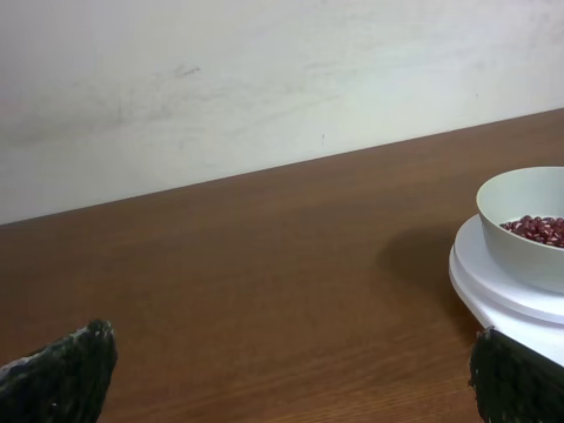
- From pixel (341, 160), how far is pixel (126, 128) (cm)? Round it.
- Roughly 33 centimetres
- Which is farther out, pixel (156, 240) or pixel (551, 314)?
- Pixel (156, 240)
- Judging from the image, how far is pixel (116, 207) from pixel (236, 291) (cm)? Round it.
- Roughly 32 centimetres
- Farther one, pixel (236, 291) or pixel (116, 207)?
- Pixel (116, 207)
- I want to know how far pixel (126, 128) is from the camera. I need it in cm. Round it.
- Roughly 58 centimetres
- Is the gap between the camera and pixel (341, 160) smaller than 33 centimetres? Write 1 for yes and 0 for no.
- 0
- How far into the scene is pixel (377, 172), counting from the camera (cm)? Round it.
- Roughly 55 centimetres
